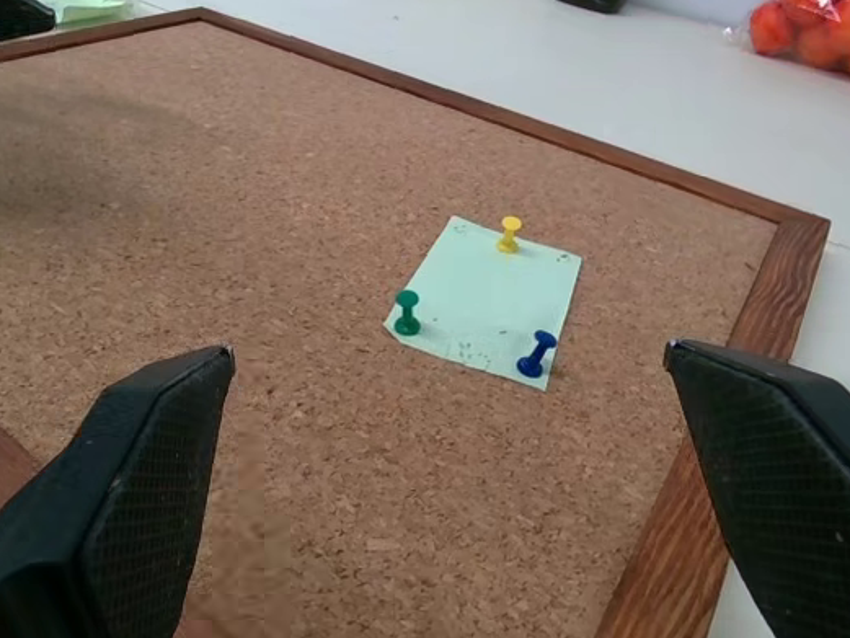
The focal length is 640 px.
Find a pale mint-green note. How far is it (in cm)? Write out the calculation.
Pixel: (490, 302)
Edge pixels: (414, 276), (563, 323)
Span in pixels = sqrt((563 - 414)^2 + (323 - 276)^2) = 156 px
Physical span: about 4.9 cm
Depth = focal length * physical span / span in pixels = 640 * 4.9 / 156 = 20.1 cm
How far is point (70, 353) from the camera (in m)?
0.17
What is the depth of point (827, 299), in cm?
25.1
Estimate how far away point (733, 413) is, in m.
0.08
